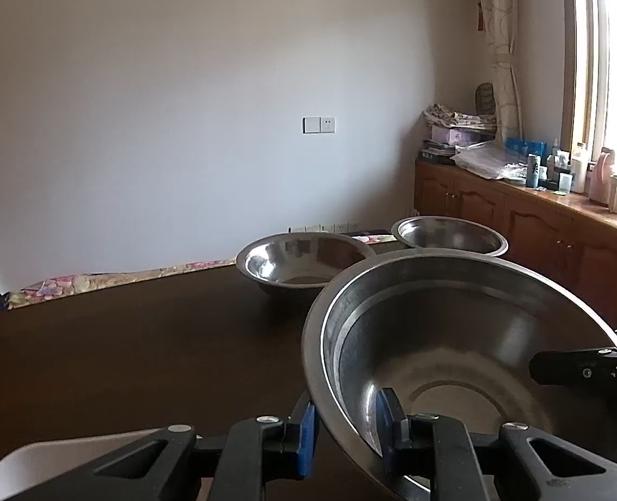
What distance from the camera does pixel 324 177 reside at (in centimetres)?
216.2

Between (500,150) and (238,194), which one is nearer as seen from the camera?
(500,150)

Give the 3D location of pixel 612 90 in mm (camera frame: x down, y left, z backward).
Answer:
(-827, -1382, -1420)

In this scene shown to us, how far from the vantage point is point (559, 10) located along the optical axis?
1.446m

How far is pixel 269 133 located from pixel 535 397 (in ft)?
6.516

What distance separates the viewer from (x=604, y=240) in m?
1.099

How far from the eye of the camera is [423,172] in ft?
7.136

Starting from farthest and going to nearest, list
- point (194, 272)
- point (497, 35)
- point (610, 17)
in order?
1. point (497, 35)
2. point (610, 17)
3. point (194, 272)

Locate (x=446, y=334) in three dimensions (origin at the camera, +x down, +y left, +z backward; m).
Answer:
(0.041, -0.068, -0.192)

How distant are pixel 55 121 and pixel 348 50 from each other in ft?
5.013

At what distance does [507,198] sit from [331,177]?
3.103 feet

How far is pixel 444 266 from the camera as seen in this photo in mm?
196

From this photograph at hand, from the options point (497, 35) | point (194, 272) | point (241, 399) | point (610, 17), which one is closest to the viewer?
point (241, 399)

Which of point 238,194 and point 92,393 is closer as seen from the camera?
point 92,393

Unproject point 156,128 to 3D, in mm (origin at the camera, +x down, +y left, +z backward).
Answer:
(-617, 754, -1853)

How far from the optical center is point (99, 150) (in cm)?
180.3

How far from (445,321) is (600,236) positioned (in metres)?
1.298

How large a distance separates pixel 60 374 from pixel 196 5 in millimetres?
1970

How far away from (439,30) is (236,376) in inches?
92.84

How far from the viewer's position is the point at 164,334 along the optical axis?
32.9 cm

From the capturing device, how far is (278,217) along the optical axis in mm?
2163

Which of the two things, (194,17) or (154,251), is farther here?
(154,251)

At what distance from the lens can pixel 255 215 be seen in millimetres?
2133
